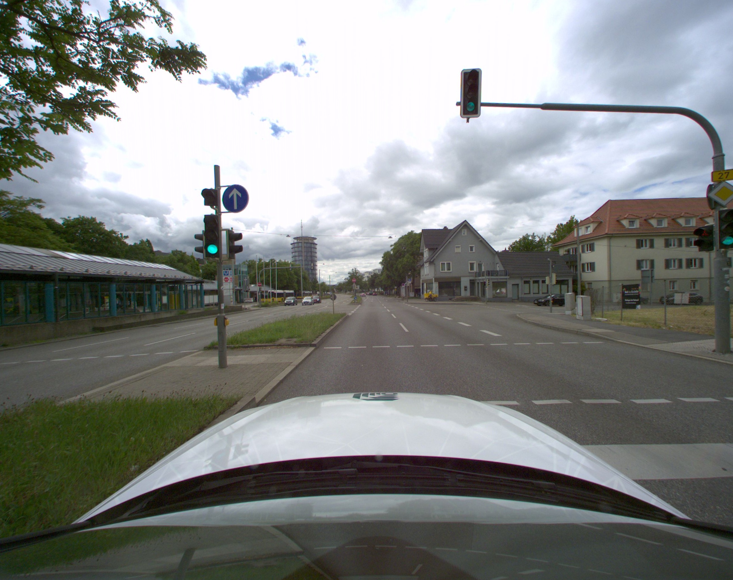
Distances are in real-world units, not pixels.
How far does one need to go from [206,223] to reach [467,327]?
33.4 feet

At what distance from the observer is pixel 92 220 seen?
157 ft

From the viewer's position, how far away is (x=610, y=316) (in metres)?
13.7

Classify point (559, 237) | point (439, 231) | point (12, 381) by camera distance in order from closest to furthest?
point (12, 381)
point (439, 231)
point (559, 237)

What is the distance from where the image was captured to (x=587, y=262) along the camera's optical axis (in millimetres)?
41305

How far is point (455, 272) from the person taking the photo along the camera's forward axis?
41689mm

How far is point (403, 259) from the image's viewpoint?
56945 mm

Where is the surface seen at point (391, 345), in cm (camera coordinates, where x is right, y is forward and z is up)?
(57, 804, -166)

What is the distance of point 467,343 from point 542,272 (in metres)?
36.3

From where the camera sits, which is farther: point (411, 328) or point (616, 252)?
point (616, 252)

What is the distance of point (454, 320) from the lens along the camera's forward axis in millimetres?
14969

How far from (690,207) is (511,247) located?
78.8ft

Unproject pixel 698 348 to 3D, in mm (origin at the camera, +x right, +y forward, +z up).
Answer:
(8094, 6803, -1461)

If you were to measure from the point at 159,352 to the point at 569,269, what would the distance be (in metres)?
45.1

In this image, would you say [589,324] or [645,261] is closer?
[589,324]

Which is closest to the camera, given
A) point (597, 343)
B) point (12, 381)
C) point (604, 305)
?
point (12, 381)

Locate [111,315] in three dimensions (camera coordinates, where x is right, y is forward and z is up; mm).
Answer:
(-15604, 16439, -1604)

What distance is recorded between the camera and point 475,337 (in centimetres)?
923

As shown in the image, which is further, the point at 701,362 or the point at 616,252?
the point at 616,252

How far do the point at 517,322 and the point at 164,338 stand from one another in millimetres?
15891

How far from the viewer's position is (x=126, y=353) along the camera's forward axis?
832 cm

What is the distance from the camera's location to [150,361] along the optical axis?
22.6 feet

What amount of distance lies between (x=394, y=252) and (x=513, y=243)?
22862 mm
